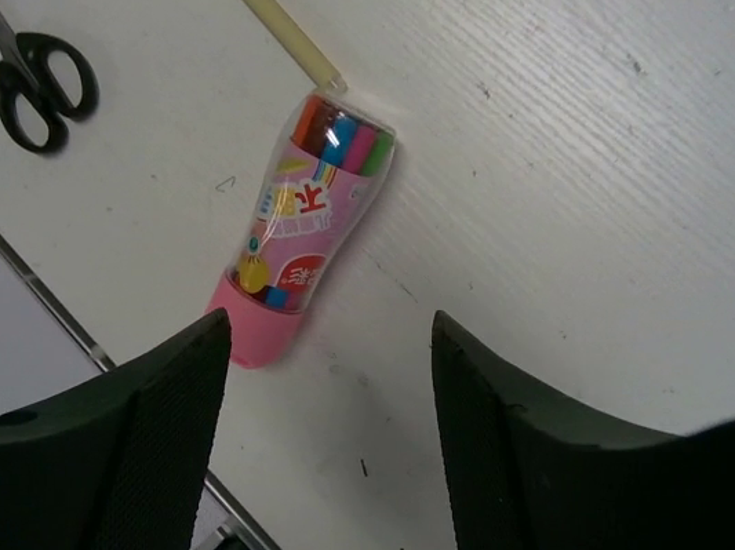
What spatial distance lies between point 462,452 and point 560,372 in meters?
0.15

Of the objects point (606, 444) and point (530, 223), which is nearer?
point (606, 444)

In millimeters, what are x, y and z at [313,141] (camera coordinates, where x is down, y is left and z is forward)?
(-55, 22, 219)

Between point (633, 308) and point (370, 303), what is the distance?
11.8 centimetres

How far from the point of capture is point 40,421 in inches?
2.92

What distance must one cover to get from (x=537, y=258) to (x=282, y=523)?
0.648ft

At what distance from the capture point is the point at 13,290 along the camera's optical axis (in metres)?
0.32

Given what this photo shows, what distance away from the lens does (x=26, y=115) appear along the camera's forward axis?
0.995ft

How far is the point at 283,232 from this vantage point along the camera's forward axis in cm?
22.9

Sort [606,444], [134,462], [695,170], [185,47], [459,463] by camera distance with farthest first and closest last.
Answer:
1. [185,47]
2. [695,170]
3. [459,463]
4. [134,462]
5. [606,444]

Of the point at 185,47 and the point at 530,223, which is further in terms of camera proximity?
the point at 185,47

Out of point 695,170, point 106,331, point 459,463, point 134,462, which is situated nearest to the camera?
point 134,462

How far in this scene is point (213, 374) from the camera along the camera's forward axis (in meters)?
0.13

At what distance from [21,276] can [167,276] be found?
0.10m

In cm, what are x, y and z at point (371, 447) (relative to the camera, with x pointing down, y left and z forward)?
(8.8, -0.2, 27.8)

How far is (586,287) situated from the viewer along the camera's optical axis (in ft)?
0.79

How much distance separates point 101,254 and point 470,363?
26.4 centimetres

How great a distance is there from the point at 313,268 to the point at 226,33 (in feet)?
0.43

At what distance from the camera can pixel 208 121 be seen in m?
0.28

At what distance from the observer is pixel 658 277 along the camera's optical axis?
233 mm

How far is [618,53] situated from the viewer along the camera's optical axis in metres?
0.23

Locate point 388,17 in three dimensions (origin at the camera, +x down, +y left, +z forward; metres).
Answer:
(-0.119, -0.009, 0.246)

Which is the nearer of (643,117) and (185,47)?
(643,117)
